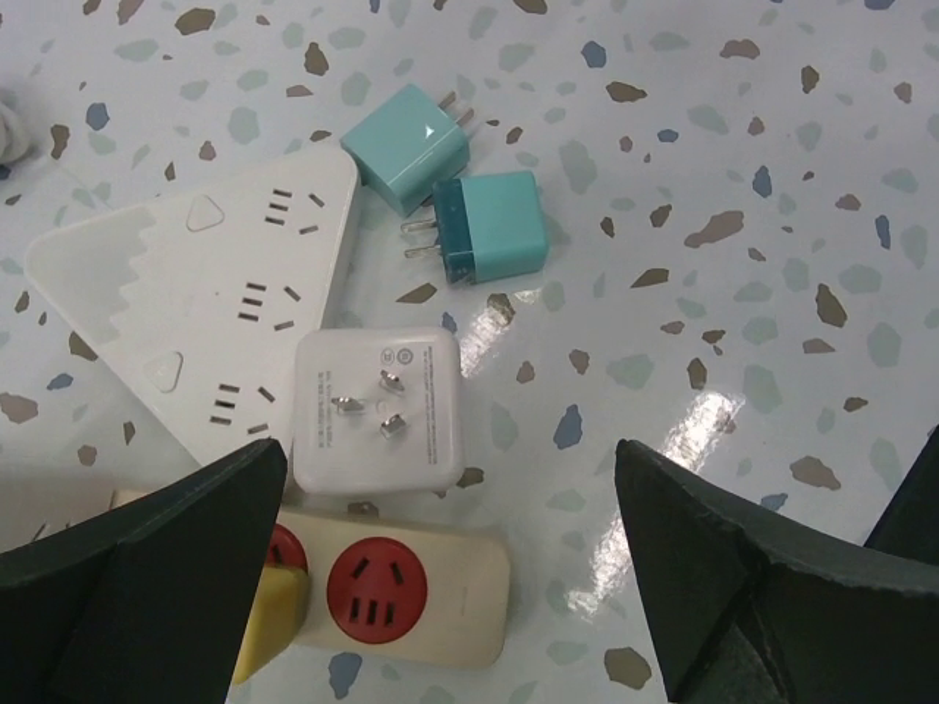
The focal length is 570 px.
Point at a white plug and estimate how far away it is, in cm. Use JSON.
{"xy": [379, 411], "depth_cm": 18.9}
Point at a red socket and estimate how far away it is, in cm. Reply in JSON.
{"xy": [396, 594], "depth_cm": 20.5}
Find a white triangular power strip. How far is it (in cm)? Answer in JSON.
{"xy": [206, 294], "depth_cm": 22.5}
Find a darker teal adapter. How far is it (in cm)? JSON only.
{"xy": [492, 228], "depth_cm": 23.9}
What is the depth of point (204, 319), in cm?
22.3
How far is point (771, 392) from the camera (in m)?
0.246
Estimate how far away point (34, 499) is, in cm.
24.8
